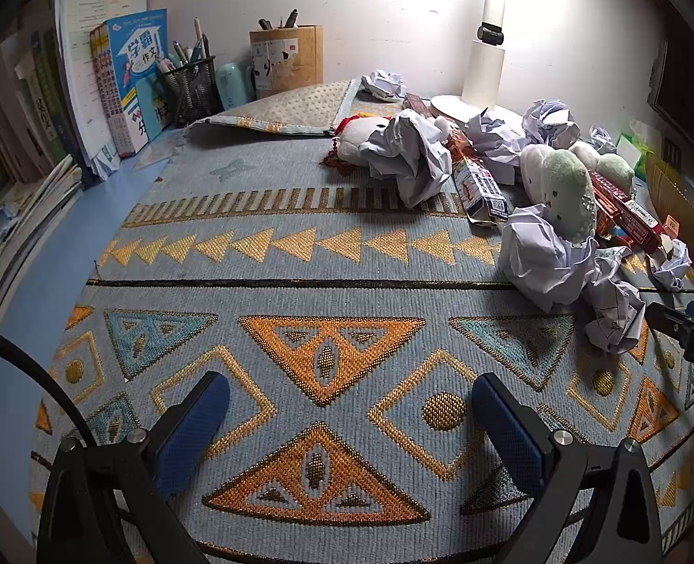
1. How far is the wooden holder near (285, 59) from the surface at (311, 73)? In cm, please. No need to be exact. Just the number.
4
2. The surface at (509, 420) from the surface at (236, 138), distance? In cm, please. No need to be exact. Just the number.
33
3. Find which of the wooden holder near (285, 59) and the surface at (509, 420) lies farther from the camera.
wooden holder near (285, 59)
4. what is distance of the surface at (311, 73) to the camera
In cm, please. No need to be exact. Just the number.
29
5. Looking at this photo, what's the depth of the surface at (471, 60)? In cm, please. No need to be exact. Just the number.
27
